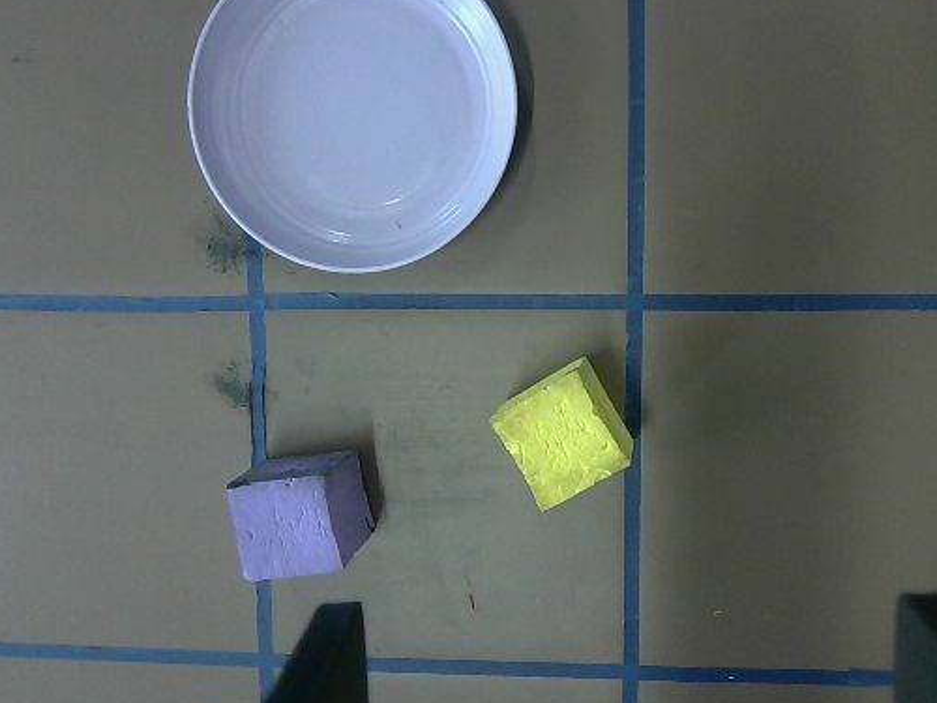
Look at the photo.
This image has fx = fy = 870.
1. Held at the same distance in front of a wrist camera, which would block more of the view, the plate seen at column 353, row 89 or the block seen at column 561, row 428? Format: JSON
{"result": "the plate"}
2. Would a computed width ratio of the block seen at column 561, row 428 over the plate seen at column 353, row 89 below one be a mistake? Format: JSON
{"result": "no"}
